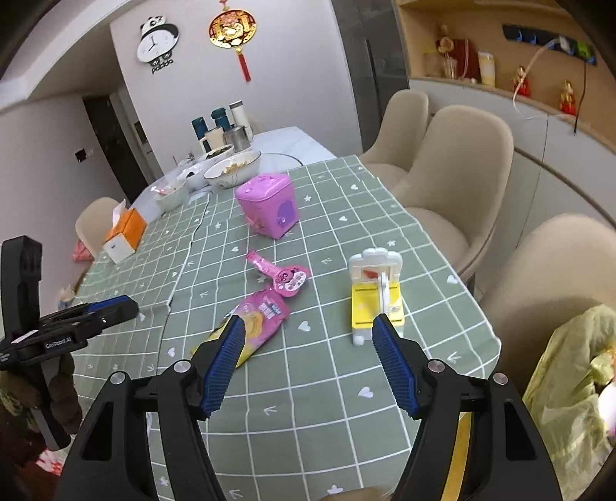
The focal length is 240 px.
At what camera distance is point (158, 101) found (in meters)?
1.334

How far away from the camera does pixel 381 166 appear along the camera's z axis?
1236 mm

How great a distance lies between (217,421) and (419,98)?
1.297m

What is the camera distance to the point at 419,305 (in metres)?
0.258

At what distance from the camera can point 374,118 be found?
1.537 meters

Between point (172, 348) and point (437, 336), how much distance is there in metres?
0.346

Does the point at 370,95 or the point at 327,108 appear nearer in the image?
the point at 370,95

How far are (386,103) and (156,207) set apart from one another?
4.925 ft

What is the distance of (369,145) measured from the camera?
6.042 ft

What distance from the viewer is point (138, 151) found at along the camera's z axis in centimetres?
303.9

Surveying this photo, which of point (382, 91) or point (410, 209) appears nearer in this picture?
point (410, 209)

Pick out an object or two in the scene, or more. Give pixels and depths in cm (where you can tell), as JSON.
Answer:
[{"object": "orange tissue box", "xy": [125, 233], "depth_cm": 49.3}, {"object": "yellow plastic bag", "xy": [569, 385]}, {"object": "pink tin box", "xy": [267, 210], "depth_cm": 36.0}]

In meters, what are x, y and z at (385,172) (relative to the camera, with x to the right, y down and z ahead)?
(0.414, -0.466, 1.175)

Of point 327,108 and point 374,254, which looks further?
point 327,108

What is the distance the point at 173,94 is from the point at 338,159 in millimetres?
1749

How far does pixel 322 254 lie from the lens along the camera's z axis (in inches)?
14.03

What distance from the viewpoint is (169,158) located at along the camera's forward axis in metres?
1.688

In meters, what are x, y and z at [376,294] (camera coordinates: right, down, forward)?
(0.073, 0.039, 0.251)
